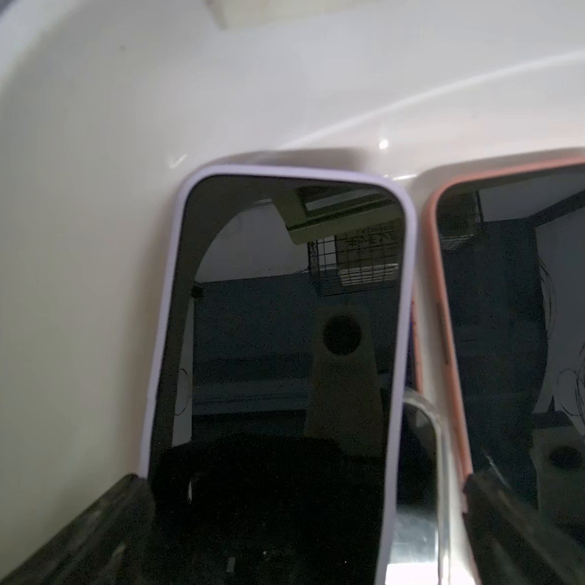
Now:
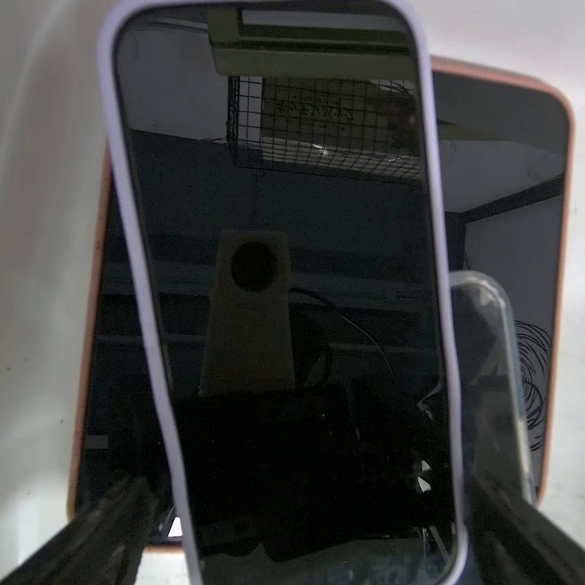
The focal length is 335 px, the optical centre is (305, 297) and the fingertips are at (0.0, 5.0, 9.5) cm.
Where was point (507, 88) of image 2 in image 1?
[544, 169]
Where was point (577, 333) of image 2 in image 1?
out of view
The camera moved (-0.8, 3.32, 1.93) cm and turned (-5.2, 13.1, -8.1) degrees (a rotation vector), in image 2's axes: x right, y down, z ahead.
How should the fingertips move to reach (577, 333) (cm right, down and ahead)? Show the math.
Same point in image 1: out of view, so can't triangulate
Estimated depth ≈ 13.3 cm
Right of the camera = (x - centre x) × depth / focal length = (577 - 305) × 13.3 / 335 = 10.8 cm
Down from the camera = (y - centre y) × depth / focal length = (333 - 297) × 13.3 / 335 = 1.4 cm
From the fingertips = (right, down, depth) - fingertips = (10.8, 1.4, 13.3) - (0.0, 5.0, 9.5) = (10.8, -3.6, 3.8) cm
Between the fingers? no
